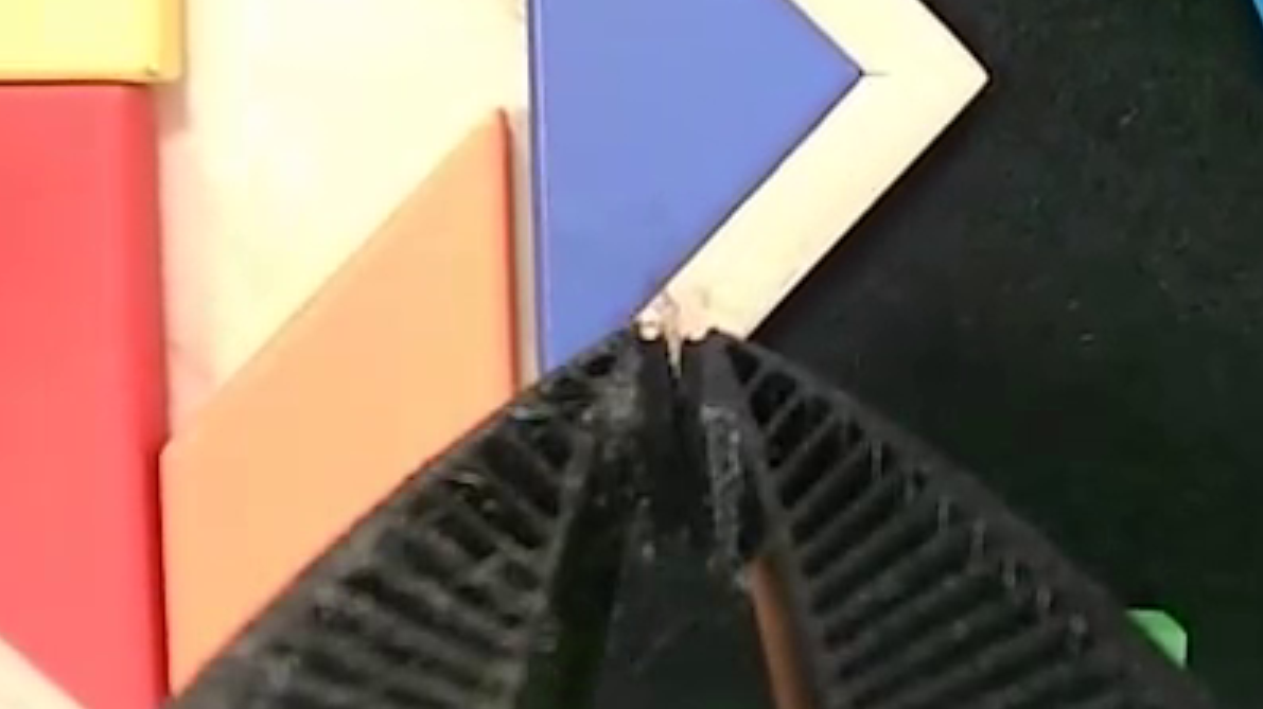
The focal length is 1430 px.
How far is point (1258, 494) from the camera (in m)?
0.163
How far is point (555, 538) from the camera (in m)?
0.101
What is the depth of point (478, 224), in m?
0.144
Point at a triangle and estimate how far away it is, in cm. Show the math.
Pixel: (685, 74)
Edge pixels: (532, 62), (844, 54)
Apparent size = √((844 − 532)² + (62 − 54)²) = 312 px
Actual size ≈ 3.2 cm
Distance from the camera = focal length × actual size ÷ apparent size = 1430 × 3.2 ÷ 312 = 14.7 cm
